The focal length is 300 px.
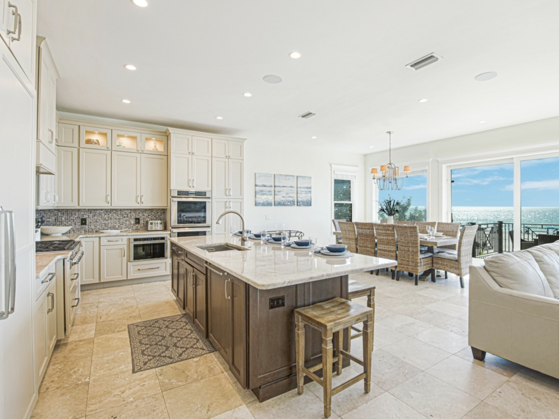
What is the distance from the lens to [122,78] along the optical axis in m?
3.55

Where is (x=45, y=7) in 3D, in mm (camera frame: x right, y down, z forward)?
(-1748, -1523, 2370)

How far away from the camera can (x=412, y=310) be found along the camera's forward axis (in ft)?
11.4

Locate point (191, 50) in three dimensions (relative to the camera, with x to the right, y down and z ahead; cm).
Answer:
(-82, -150, 288)

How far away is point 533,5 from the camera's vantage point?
2037mm

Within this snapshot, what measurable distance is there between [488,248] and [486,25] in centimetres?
539

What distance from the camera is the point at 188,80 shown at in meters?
3.57

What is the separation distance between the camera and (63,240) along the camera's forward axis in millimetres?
3574

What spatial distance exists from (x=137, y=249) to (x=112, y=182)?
1.17 meters

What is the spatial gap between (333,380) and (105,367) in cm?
177

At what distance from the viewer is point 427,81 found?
3.35 m

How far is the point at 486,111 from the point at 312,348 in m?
4.44

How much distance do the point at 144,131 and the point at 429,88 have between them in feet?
14.7

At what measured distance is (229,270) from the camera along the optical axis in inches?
75.4

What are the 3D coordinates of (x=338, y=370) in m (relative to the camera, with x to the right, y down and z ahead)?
(0.44, 1.18, 2.14)

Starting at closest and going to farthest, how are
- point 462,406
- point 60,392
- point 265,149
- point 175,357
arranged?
point 462,406 → point 60,392 → point 175,357 → point 265,149

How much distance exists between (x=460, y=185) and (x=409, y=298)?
3.61 m

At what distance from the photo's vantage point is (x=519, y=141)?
5.00 metres

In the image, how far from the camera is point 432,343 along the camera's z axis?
2625mm

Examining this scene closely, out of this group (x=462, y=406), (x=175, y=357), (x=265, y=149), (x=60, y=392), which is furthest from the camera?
(x=265, y=149)

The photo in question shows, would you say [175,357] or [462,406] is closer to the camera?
[462,406]

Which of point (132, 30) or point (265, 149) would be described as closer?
point (132, 30)

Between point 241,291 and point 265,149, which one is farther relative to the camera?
point 265,149
